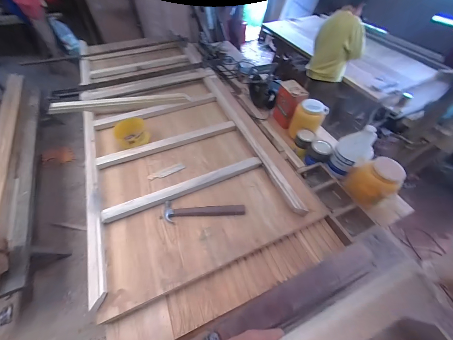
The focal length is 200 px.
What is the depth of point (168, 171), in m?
0.911
